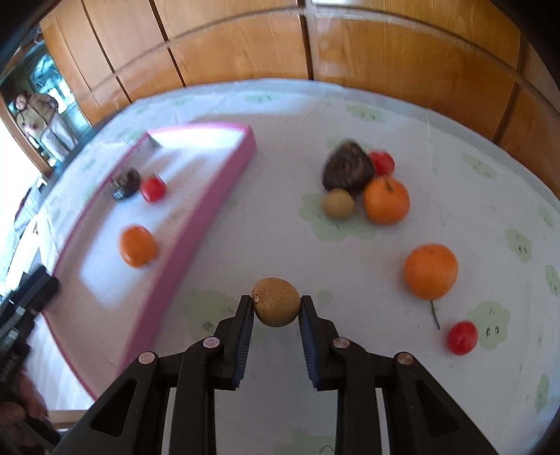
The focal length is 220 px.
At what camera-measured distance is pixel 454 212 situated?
0.159 m

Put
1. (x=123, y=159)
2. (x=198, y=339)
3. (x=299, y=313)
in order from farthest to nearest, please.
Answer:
(x=123, y=159) → (x=198, y=339) → (x=299, y=313)

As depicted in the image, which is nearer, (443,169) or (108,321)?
(108,321)

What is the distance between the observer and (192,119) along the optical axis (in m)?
0.301

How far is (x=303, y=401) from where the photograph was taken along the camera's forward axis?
0.113 meters

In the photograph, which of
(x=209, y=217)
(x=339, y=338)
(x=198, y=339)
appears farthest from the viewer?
(x=209, y=217)

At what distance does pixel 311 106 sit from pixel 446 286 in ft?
0.933

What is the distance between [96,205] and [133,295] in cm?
15.9

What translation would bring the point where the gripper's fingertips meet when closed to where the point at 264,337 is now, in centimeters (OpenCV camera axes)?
(-0.9, 2.7, 0.8)

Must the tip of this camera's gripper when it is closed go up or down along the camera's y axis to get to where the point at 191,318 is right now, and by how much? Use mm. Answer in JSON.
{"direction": "down", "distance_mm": 20}

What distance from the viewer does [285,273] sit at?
0.158m

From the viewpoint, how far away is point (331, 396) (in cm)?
11.2

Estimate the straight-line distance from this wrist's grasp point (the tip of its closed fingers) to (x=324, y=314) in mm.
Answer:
37

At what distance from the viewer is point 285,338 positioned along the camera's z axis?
0.445 ft

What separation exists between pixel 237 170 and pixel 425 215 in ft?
0.614

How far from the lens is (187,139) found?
243 millimetres

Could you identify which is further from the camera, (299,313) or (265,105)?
(265,105)

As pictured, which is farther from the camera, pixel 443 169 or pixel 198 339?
pixel 443 169

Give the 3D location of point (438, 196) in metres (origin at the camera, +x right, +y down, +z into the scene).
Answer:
(0.166, -0.048, 0.169)

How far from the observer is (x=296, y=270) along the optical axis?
6.25 inches

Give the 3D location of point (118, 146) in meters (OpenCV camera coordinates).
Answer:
(-0.337, -0.211, 0.335)

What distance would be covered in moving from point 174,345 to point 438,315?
20.4cm

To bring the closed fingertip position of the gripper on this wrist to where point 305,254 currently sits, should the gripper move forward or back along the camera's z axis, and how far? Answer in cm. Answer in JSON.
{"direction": "forward", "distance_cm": 3.4}

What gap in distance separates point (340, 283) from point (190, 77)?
0.622m

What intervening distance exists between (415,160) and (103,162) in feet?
1.794

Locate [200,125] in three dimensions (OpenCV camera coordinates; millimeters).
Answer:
(-94, -148, 227)

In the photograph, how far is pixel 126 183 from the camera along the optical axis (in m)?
0.205
